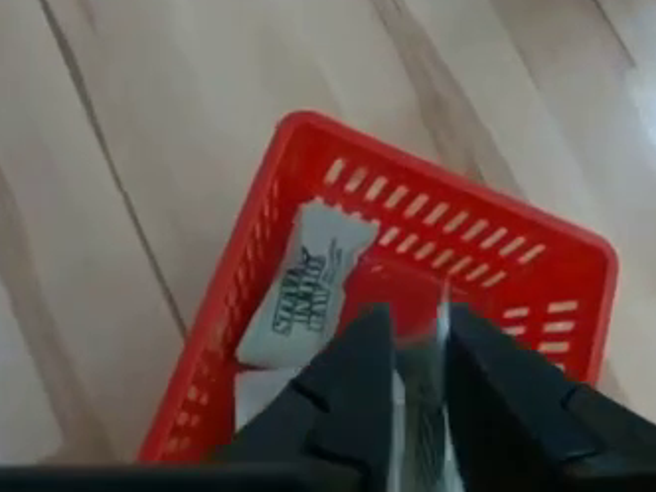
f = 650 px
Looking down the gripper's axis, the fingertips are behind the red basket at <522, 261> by 10.1 centimeters.
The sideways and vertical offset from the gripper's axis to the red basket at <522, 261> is 3.9 centimeters right and 3.0 centimeters down.
